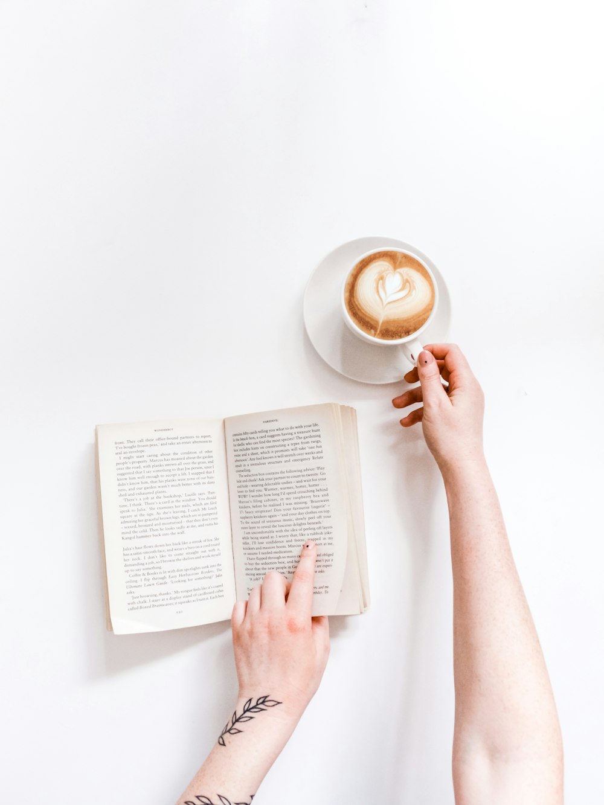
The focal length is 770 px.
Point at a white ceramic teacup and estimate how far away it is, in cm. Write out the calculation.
Location: (412, 337)
Edge pixels: (375, 249), (414, 365)
Apparent size = sqrt((414 - 375)**2 + (365 - 249)**2) = 122 px
Physical size ~ 11.4 cm
Depth = focal length * physical size / apparent size = 770 * 11.4 / 122 = 72.0 cm
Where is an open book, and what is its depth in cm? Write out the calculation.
Location: (229, 512)
Edge pixels: (103, 541), (359, 485)
Apparent size = sqrt((359 - 103)**2 + (541 - 485)**2) = 262 px
Physical size ~ 24.6 cm
Depth = focal length * physical size / apparent size = 770 * 24.6 / 262 = 72.3 cm
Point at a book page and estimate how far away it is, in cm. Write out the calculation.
Location: (166, 524)
Edge pixels: (159, 421), (171, 627)
Apparent size = sqrt((171 - 159)**2 + (627 - 421)**2) = 206 px
Physical size ~ 19.5 cm
Depth = focal length * physical size / apparent size = 770 * 19.5 / 206 = 72.9 cm
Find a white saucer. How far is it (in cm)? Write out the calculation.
Location: (342, 337)
Edge pixels: (321, 260), (402, 377)
Apparent size = sqrt((402 - 321)**2 + (377 - 260)**2) = 142 px
Physical size ~ 13.8 cm
Depth = focal length * physical size / apparent size = 770 * 13.8 / 142 = 74.8 cm
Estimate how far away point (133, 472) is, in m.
0.727
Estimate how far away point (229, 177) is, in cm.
76.7
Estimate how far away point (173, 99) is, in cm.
77.2
